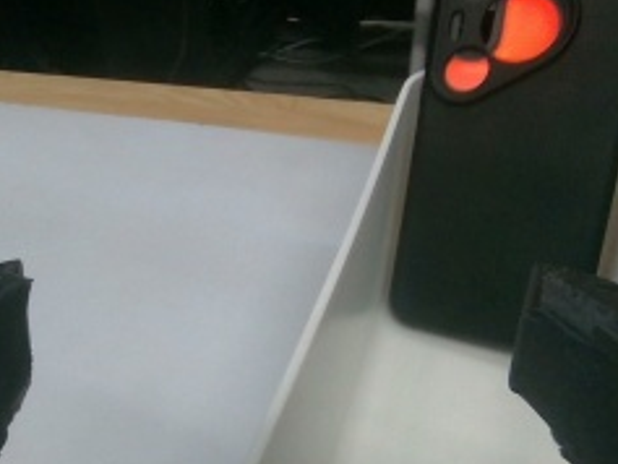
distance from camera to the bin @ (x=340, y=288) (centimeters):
18
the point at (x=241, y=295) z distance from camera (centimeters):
29
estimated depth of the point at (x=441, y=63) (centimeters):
25
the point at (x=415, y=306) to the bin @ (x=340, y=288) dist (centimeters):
10
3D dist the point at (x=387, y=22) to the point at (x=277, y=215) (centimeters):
189
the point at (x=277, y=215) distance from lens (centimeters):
35
